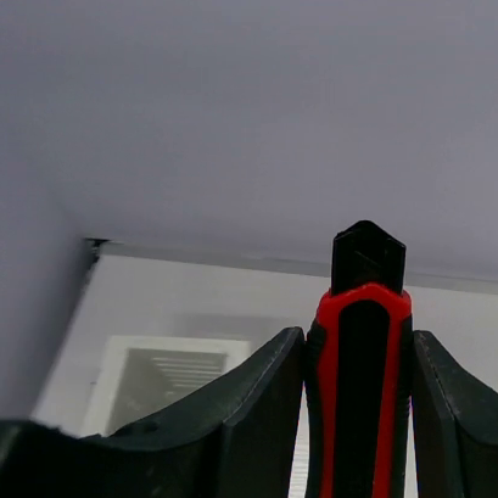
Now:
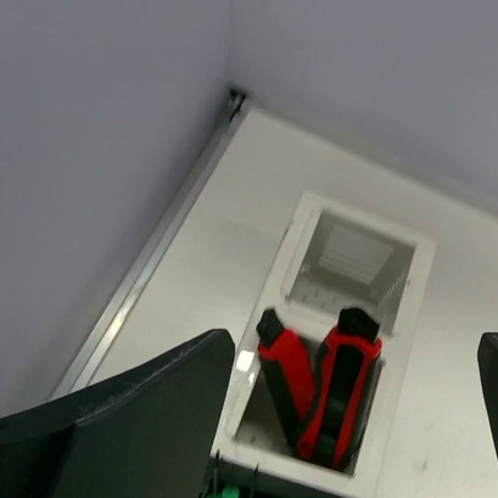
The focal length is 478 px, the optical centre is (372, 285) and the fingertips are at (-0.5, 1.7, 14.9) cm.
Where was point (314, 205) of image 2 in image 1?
[120, 347]
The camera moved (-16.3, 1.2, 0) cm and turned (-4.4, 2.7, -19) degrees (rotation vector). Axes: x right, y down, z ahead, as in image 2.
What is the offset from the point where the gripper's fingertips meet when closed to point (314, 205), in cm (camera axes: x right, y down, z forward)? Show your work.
Match in image 1: (120, 347)
Lens distortion: small
Without the rotation = (120, 347) rotated by (4.4, -2.7, 19) degrees = (90, 221)
Disparity in x = 90 − 314 = -224 px
Pixels from centre = 90 − 372 = -282 px
Depth = (focal length × move right − pixels from centre × move ahead) ÷ disparity = (478 × (-16.3) − (-282) × 0) ÷ (-224) = (-7791.4 − 0) ÷ (-224) = -7791.4 ÷ (-224) = 34.8 cm
Right of the camera = (x − centre x) × depth ÷ focal length = (314 − 372) × 34.8 ÷ 478 = -4.2 cm
Down from the camera = (y − centre y) × depth ÷ focal length = (205 − 285) × 34.8 ÷ 478 = -5.8 cm
From the fingertips = (right, down, depth) − fingertips = (-4.2, -5.8, 34.8) − (-0.5, 1.7, 14.9) = (-3.7, -7.5, 19.9) cm
Between the fingers? no
